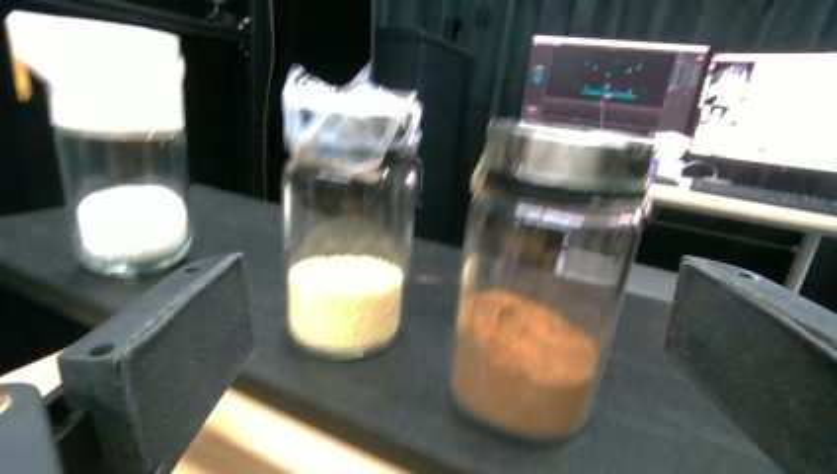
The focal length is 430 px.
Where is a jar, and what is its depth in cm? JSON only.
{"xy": [559, 182], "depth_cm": 12.6}
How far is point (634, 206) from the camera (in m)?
0.131
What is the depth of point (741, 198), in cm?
131.9
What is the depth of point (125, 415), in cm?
5.5
